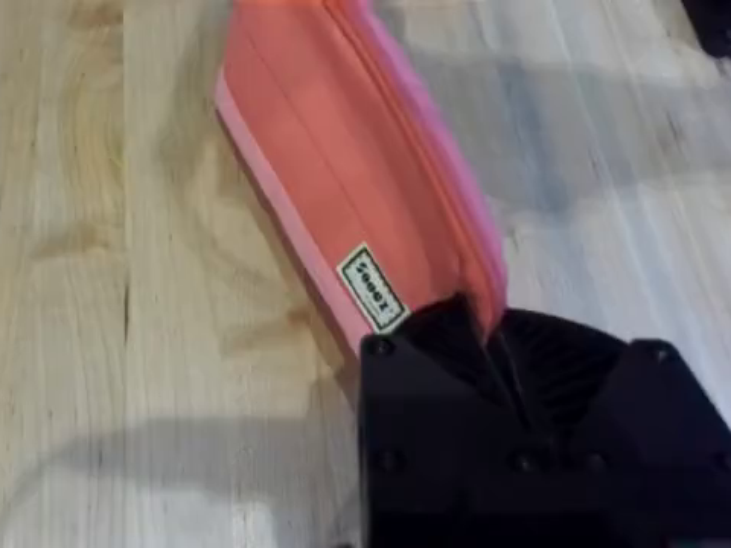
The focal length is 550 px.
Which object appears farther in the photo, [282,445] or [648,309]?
[648,309]

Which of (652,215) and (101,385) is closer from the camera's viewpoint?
(101,385)

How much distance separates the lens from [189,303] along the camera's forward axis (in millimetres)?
279

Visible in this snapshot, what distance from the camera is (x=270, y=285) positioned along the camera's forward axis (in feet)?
0.945

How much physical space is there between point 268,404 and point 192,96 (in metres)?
0.186

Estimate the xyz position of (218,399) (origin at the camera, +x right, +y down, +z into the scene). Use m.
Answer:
(-0.070, 0.060, 0.263)

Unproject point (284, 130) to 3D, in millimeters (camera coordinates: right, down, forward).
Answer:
(-34, -59, 228)

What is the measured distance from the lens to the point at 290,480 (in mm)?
254

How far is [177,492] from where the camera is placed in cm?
24.6

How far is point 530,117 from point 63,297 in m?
0.288

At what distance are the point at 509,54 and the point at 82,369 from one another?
1.044 ft

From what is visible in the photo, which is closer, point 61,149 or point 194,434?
point 194,434

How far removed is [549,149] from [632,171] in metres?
0.054

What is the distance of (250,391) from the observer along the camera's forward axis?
10.50 inches

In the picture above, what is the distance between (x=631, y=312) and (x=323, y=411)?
178mm

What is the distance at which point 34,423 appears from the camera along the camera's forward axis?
0.814 feet

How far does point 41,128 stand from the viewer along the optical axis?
0.305m

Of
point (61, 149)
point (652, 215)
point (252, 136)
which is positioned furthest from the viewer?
point (652, 215)

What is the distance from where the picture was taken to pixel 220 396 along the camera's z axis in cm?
26.4

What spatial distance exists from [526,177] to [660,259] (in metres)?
0.090

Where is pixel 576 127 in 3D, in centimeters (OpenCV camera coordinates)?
(13.3, -9.3, 35.5)

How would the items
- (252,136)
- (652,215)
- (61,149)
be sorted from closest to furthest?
1. (252,136)
2. (61,149)
3. (652,215)

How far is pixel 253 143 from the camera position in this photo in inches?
9.83
